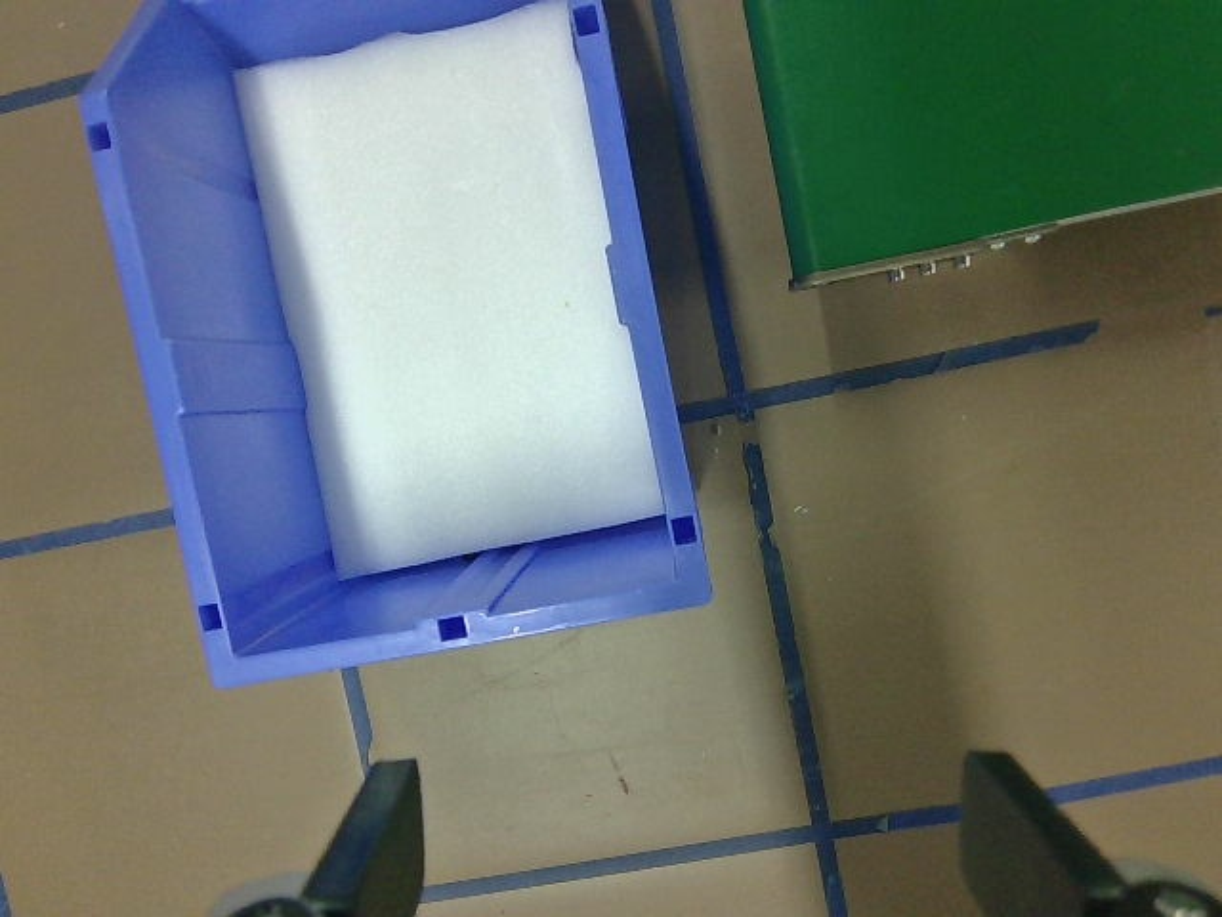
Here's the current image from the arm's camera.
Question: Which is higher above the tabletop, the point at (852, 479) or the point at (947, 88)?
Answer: point at (947, 88)

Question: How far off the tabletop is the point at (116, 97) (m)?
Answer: 0.130

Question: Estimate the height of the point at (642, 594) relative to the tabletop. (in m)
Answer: 0.136

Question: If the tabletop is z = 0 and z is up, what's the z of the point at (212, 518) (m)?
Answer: 0.130

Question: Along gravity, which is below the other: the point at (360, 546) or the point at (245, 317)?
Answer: point at (360, 546)

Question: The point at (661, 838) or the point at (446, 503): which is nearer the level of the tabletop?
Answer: point at (661, 838)

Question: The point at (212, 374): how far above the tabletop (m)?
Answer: 0.110

